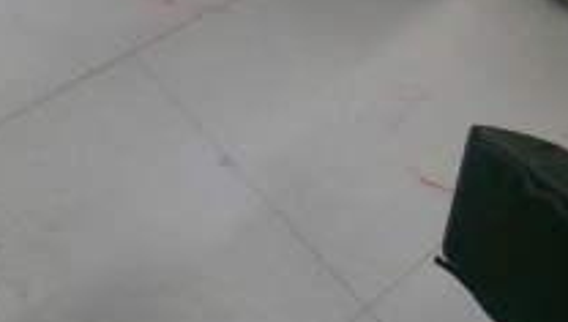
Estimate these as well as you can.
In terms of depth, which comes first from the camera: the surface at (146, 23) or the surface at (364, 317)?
The surface at (364, 317) is closest.
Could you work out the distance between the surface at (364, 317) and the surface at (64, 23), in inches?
4.5 in or so.
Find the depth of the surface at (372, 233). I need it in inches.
Close to 6.0 in.
